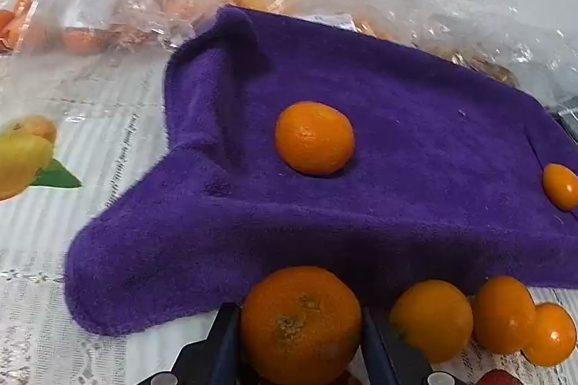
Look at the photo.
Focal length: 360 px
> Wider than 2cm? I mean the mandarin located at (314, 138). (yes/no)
Yes.
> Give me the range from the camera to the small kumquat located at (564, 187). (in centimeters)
About 23.1cm.
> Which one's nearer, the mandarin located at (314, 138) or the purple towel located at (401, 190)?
The mandarin.
